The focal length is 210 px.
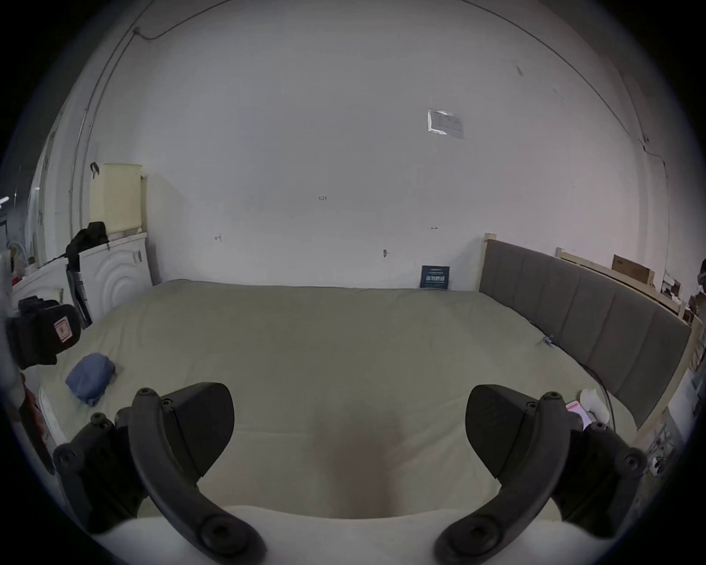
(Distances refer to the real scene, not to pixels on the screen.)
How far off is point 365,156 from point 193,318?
3.560 feet

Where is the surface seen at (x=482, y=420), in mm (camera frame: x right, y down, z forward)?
(55, 59, 66)

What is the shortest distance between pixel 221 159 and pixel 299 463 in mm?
1361

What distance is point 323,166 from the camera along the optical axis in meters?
0.954

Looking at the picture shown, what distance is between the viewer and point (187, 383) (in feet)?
1.198

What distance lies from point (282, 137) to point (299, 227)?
50.9 centimetres

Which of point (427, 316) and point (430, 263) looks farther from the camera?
point (430, 263)

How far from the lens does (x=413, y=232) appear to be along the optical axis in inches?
42.46

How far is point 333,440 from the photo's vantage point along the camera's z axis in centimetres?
30.6

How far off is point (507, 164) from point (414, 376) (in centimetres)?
136.4

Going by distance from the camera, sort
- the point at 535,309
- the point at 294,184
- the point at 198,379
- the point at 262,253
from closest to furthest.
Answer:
the point at 198,379 < the point at 535,309 < the point at 294,184 < the point at 262,253

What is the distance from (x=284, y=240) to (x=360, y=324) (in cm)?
64.6

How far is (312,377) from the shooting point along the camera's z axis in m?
0.463

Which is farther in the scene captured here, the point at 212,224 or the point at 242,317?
the point at 212,224

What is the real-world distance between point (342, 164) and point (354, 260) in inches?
20.19

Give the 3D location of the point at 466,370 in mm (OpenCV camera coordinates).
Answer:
(300, 231, 470)

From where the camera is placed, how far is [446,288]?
1.176 meters

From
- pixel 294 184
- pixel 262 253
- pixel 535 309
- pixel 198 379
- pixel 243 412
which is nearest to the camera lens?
pixel 243 412

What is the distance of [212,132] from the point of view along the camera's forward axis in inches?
32.67

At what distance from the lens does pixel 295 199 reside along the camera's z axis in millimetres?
1005

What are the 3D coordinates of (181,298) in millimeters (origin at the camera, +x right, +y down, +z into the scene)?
(-862, 80, 814)

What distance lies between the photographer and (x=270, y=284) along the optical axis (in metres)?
1.142
